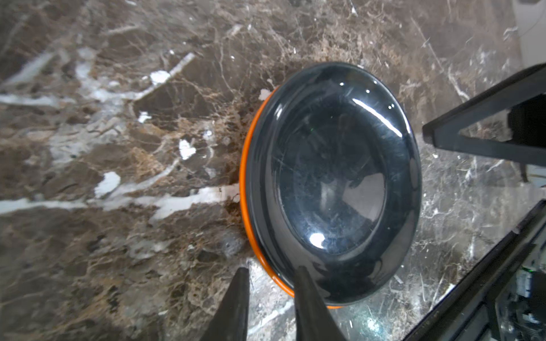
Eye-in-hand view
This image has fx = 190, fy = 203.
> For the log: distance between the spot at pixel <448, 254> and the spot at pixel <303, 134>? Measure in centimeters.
23.5 centimeters.
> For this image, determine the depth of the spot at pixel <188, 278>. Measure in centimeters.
10.5 centimeters.
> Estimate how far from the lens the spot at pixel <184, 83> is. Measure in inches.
4.4 inches.
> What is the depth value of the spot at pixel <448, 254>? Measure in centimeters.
22.1 centimeters.
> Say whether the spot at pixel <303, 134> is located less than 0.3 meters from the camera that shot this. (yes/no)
Yes.
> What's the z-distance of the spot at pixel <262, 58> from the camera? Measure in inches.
5.3 inches.
